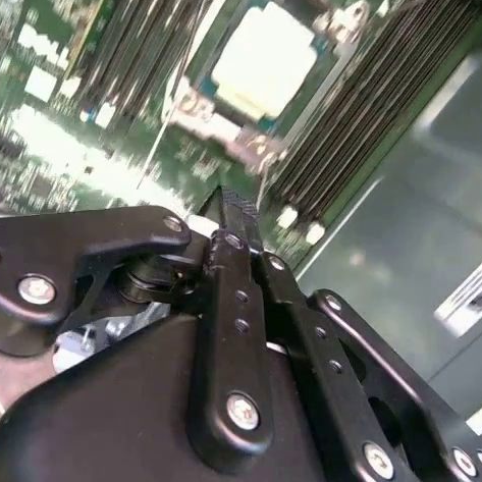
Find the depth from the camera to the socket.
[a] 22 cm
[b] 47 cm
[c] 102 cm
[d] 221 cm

[a] 22 cm

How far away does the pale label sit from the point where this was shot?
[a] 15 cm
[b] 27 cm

[a] 15 cm

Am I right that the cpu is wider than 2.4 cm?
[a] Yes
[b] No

[a] Yes

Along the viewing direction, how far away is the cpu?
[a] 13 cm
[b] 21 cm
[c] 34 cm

[b] 21 cm

